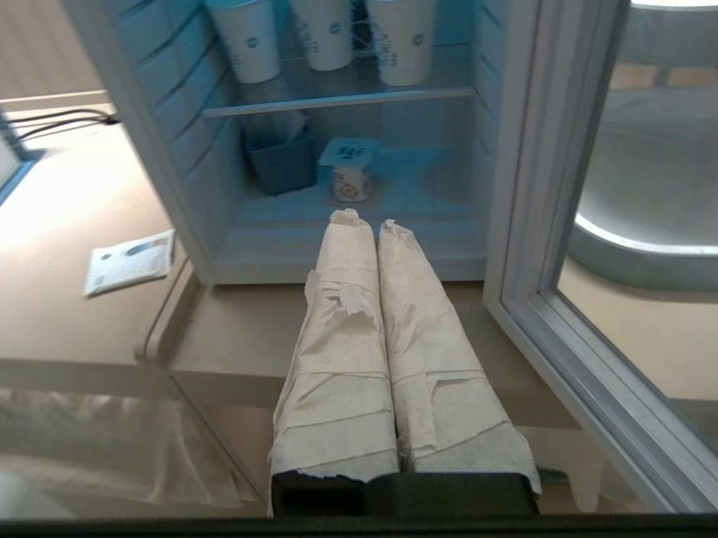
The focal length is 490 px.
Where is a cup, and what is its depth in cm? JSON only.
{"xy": [401, 54], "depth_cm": 47.8}
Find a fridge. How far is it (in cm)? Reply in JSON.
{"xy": [484, 131], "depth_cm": 46.4}
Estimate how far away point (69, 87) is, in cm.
110.3
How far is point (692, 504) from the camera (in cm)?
33.4
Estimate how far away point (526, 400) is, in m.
0.490
